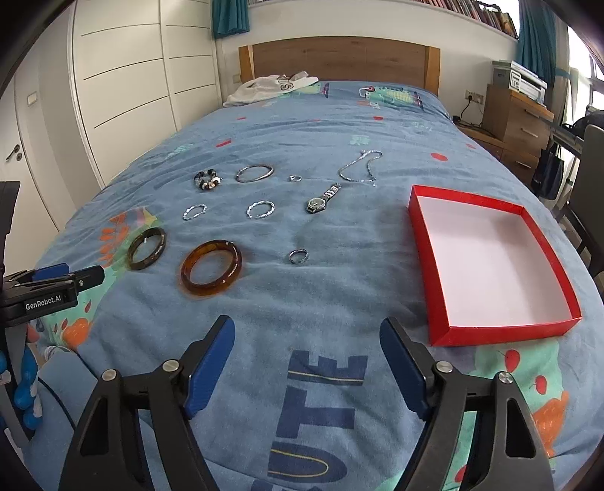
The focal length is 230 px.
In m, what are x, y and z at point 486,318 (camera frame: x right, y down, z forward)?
(0.180, 0.061, 0.178)

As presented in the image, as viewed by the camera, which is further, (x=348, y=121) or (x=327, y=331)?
(x=348, y=121)

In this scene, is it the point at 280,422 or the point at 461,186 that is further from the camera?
the point at 461,186

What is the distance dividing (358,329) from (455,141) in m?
0.77

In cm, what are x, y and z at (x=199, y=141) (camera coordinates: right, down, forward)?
(-34.1, -36.5, 61.2)

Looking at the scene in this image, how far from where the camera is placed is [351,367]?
0.541 ft

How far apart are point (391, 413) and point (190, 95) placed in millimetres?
2000

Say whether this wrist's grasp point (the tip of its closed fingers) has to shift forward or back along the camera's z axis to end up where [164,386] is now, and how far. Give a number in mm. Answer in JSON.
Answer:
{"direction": "back", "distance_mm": 72}

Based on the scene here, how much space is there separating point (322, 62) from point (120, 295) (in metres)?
1.89

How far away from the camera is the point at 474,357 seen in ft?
0.49

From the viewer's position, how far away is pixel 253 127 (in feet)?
2.07

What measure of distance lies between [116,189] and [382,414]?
0.78 metres

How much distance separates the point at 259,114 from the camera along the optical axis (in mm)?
849

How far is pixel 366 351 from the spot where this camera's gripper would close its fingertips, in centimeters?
7.5

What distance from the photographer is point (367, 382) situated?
15.6 cm

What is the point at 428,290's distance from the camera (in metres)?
0.19

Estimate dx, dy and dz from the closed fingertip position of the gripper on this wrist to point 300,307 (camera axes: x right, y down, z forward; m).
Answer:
(-0.007, 0.008, 0.076)

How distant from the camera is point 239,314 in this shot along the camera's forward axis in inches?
8.07

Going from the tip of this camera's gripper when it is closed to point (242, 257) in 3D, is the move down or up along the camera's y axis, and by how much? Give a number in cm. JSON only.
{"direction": "up", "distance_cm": 3.6}

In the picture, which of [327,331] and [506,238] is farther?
[506,238]

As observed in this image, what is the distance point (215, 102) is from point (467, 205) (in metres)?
2.15

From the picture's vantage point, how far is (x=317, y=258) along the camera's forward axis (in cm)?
24.1

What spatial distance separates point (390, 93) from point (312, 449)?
151.9 centimetres

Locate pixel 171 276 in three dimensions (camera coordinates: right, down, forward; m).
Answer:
(-0.163, 0.022, 0.245)

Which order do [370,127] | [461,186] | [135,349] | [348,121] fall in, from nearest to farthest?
[135,349], [461,186], [370,127], [348,121]

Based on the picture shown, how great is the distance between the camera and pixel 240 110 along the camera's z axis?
1.01 m

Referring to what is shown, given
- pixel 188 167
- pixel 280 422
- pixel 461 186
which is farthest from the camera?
pixel 188 167
